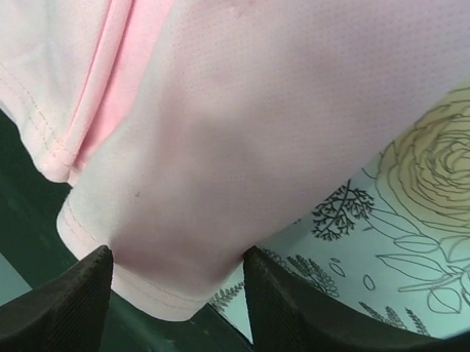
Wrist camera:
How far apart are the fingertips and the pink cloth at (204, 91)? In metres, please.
About 0.061 m.
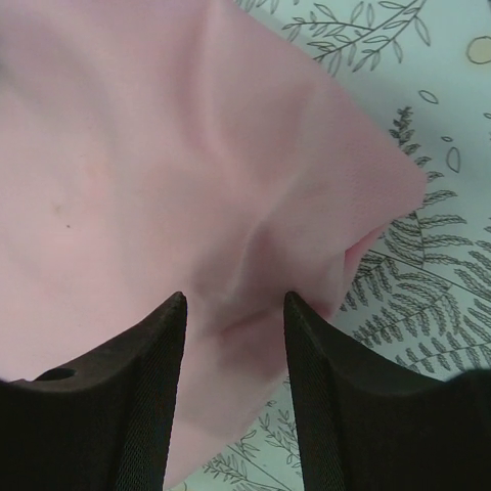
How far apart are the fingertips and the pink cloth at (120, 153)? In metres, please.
About 0.070 m.
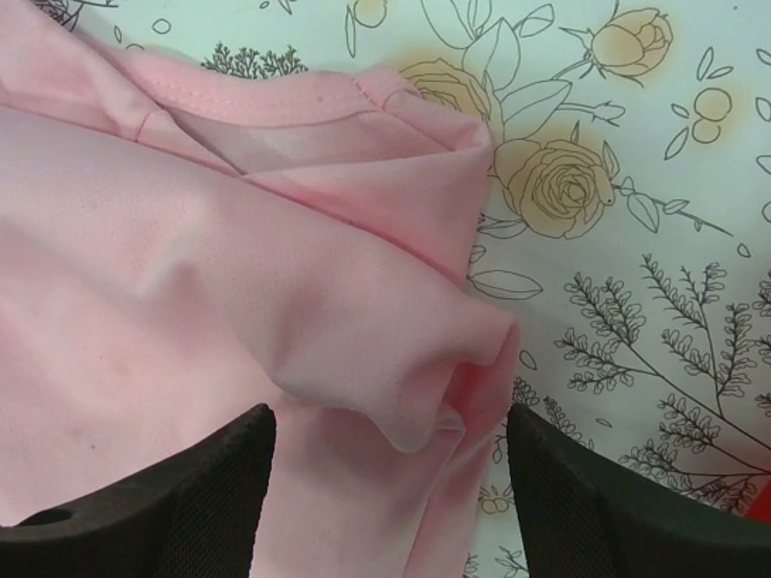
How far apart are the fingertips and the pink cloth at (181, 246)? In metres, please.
About 0.068 m.
